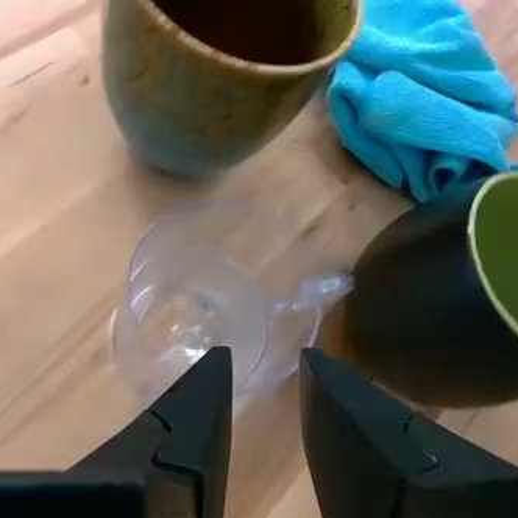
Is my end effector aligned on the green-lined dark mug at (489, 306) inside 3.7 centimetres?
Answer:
nope
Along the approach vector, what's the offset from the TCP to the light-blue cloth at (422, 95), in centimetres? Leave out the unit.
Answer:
22.9
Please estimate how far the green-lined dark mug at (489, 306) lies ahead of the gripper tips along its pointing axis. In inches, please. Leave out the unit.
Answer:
3.2
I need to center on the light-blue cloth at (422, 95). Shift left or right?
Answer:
right
